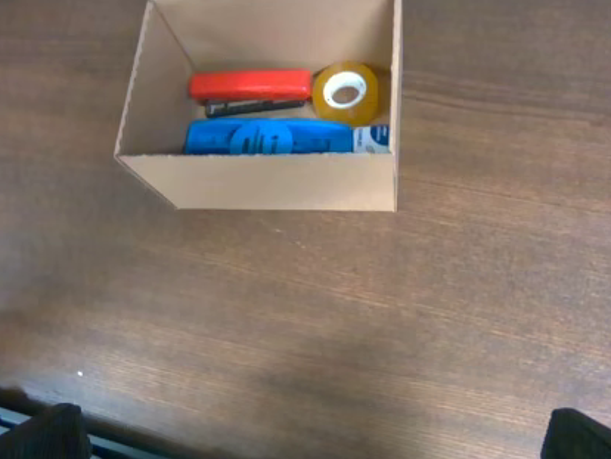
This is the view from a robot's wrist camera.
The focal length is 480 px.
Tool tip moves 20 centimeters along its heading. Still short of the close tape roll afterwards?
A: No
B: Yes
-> B: Yes
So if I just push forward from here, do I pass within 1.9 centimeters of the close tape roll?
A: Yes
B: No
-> B: No
